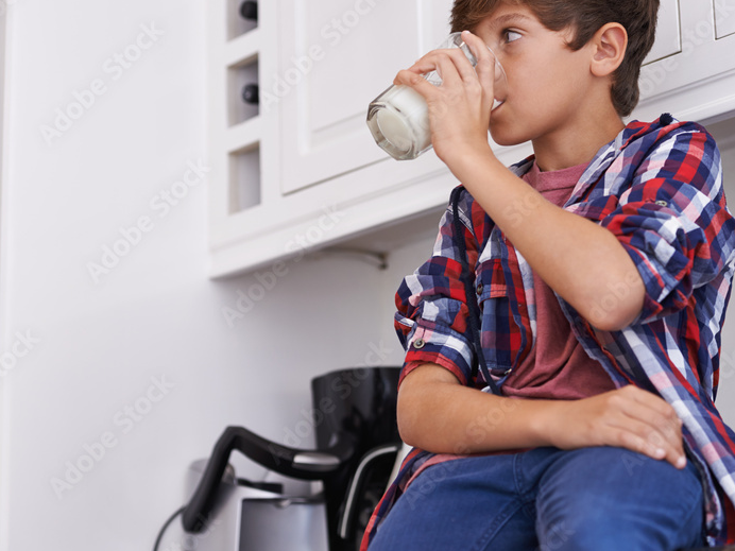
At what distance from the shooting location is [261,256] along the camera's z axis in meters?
1.70

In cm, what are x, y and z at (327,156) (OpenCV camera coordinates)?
(-6, -18, 161)

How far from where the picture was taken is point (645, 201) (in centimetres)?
85

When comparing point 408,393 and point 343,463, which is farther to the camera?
point 343,463

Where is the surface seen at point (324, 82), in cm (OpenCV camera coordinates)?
(-7, -30, 165)

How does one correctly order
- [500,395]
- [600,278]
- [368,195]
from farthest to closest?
[368,195] > [500,395] > [600,278]

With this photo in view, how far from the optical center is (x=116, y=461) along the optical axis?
1638 mm

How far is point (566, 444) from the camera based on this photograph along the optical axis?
0.83 metres

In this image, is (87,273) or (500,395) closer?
(500,395)

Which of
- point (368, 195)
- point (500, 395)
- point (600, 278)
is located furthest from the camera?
point (368, 195)

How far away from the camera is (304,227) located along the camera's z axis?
1.64m

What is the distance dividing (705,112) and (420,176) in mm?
420

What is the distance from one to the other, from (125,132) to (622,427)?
117 cm

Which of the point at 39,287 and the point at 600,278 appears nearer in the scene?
the point at 600,278

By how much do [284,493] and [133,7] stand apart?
840 millimetres

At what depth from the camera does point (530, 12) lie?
103 centimetres

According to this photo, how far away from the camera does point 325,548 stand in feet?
5.24

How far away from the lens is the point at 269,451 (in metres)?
1.60

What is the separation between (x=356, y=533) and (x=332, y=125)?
0.62m

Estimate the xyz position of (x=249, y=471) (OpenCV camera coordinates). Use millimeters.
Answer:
(-192, 319, 1745)

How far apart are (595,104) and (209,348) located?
0.91 m

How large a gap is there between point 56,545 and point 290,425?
0.46 metres

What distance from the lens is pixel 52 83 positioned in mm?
1677
